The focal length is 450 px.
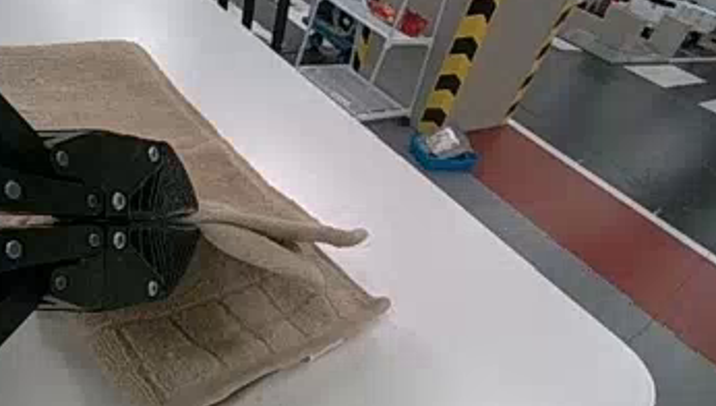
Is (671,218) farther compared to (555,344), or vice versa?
(671,218)

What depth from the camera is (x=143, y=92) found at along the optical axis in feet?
1.426

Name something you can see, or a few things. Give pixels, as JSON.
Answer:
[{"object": "small raised pleat", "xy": [317, 233]}]

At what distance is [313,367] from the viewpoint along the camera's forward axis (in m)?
0.267

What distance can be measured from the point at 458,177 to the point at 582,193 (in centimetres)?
81.0

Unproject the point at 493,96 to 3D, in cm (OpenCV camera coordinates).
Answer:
(78.7, -61.8, 264.5)

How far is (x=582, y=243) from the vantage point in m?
2.090

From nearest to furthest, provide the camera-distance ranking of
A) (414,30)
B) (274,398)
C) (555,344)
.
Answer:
(274,398) < (555,344) < (414,30)

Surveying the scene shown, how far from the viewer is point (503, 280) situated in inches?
15.14

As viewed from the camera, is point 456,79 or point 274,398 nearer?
point 274,398

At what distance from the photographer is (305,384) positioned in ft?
0.846

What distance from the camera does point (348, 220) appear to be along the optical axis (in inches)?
15.30

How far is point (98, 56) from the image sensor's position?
45.3 centimetres

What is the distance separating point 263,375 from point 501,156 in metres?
2.530

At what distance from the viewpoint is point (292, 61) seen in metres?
2.703

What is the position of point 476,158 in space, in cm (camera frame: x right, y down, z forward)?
(59.2, -22.0, 225.8)

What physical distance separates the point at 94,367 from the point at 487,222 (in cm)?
189.5

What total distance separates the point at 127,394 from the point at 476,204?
6.520ft
